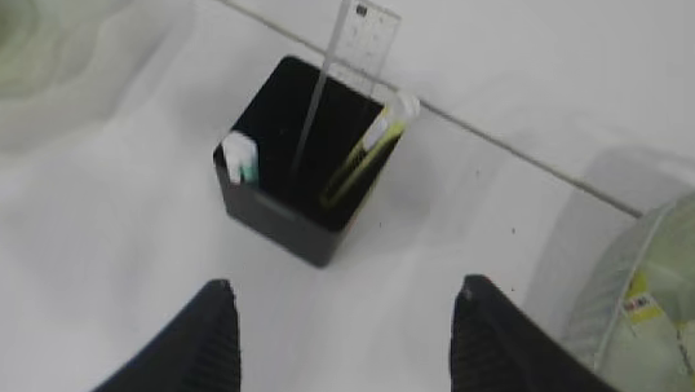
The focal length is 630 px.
In a straight line, how far is the holder located at (274, 207) from the fingertips?
[1] 8.1 in
[2] 4.9 in
Answer: [1]
